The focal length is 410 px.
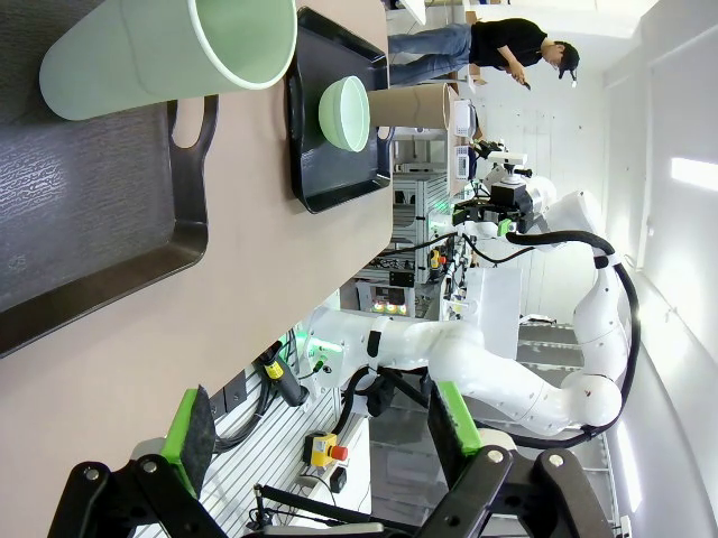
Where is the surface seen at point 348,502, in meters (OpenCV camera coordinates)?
(-0.024, 0.669, 1.069)

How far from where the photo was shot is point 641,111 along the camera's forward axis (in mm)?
2976

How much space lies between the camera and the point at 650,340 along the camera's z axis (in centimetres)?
278.4

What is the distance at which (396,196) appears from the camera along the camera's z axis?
2489 millimetres

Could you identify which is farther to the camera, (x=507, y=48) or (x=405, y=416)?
(x=405, y=416)

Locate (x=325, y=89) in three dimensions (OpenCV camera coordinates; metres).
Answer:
(-0.048, -0.291, 0.591)

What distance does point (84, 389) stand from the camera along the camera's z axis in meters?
0.257

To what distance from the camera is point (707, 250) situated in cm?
196.1

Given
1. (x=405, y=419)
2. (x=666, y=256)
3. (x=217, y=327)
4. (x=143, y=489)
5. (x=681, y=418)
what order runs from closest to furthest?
1. (x=143, y=489)
2. (x=217, y=327)
3. (x=681, y=418)
4. (x=666, y=256)
5. (x=405, y=419)

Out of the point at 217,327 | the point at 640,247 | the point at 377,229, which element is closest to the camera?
the point at 217,327

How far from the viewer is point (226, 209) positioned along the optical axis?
410 millimetres

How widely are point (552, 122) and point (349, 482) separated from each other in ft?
15.518

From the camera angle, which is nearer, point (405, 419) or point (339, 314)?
point (339, 314)

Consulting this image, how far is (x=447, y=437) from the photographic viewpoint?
0.376ft

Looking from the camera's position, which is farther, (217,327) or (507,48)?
(507,48)

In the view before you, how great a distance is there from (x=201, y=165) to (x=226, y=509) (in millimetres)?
632

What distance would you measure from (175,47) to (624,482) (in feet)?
12.780

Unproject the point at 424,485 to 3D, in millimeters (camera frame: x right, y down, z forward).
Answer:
(619, 1915, 3325)

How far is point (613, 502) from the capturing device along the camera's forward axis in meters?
2.578

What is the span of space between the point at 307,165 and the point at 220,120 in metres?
0.195

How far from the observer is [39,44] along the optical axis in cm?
17.9

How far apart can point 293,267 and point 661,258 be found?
337.1 cm

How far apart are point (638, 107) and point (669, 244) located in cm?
146.1
